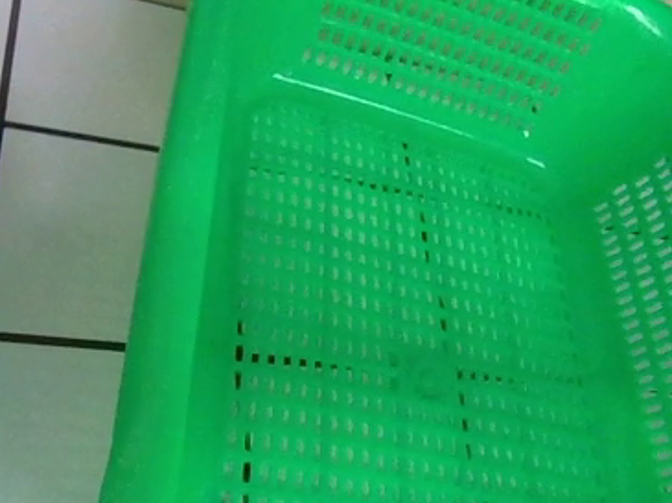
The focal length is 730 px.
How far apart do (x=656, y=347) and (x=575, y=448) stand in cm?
7.1

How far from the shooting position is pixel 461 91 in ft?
1.304

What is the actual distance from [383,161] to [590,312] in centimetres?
12.8

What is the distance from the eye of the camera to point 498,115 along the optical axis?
0.412 m

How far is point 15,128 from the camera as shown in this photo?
0.987 ft

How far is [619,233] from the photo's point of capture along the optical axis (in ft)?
1.313

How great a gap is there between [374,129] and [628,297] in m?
0.154

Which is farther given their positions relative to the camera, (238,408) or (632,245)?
(632,245)

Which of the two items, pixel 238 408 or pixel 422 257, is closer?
pixel 238 408

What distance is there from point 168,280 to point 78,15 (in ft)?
0.742

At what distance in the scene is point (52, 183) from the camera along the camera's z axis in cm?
29.3

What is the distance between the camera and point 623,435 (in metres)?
0.338

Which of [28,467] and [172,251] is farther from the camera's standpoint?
[28,467]

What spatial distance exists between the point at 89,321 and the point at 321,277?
101 millimetres

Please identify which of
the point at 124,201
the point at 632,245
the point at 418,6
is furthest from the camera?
the point at 632,245

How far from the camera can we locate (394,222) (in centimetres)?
35.4

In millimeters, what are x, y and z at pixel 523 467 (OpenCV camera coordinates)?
(78, 90, 306)

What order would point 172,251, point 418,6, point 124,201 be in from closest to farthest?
1. point 172,251
2. point 124,201
3. point 418,6

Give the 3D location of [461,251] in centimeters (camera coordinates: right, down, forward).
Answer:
(6.0, 0.1, 36.2)

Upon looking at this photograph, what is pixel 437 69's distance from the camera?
387 millimetres

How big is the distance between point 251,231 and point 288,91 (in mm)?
87

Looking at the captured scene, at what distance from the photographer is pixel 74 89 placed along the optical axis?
32.5cm

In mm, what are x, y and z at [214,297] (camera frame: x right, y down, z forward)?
(-49, 19, 291)
